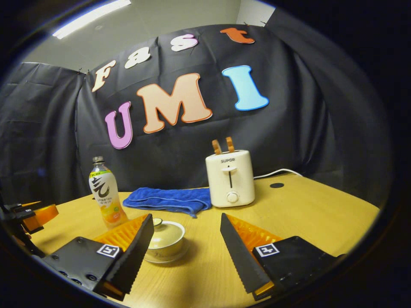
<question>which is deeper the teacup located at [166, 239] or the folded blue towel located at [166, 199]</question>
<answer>folded blue towel</answer>
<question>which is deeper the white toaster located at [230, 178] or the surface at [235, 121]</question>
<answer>surface at [235, 121]</answer>
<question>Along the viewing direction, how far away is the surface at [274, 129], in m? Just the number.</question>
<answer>0.592</answer>
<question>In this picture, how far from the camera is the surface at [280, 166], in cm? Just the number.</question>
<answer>60.9</answer>
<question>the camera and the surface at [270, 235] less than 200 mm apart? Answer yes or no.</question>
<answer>yes</answer>
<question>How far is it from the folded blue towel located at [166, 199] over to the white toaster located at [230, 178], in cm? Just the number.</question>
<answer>24.0</answer>
